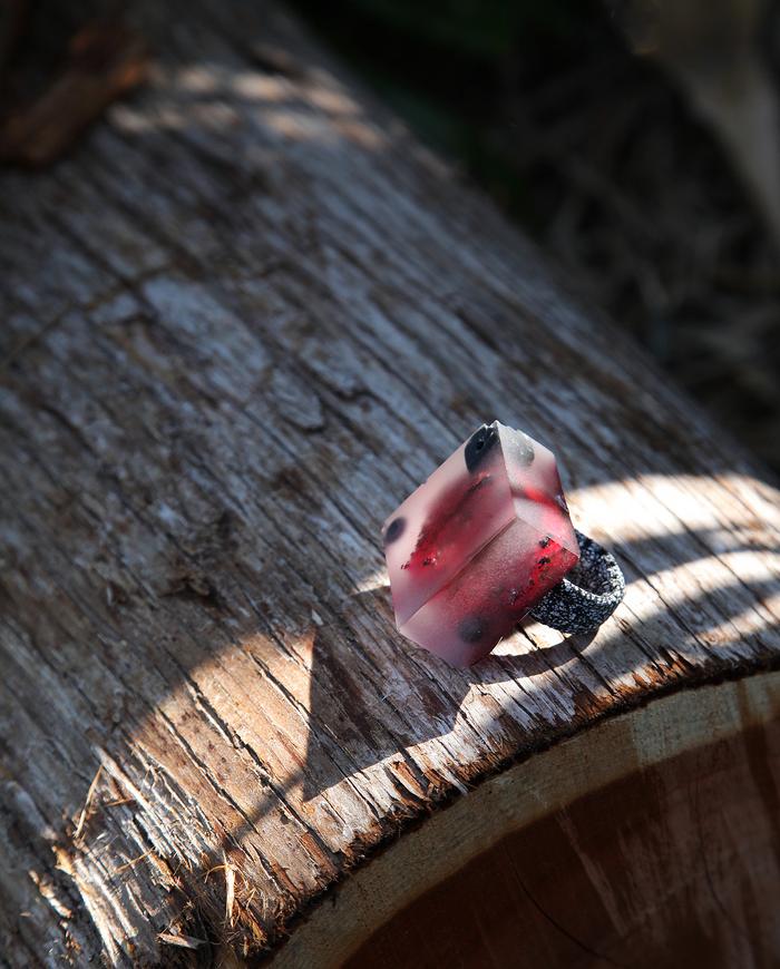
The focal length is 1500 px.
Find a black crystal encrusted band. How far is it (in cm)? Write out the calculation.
Location: (583, 591)
Edge pixels: (555, 628), (611, 555)
Apparent span = √((611 - 555)² + (628 - 555)²) = 92 px
Actual span ≈ 1.6 cm
Distance = focal length × actual span / apparent span = 1500 × 1.6 / 92 = 26.1 cm
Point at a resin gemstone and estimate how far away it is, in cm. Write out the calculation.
Location: (478, 544)
Edge pixels: (427, 648), (529, 439)
Apparent span = √((529 - 427)² + (648 - 439)²) = 233 px
Actual span ≈ 4.0 cm
Distance = focal length × actual span / apparent span = 1500 × 4.0 / 233 = 25.8 cm
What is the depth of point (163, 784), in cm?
25.4
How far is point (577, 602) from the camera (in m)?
0.254
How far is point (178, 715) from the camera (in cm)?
26.1
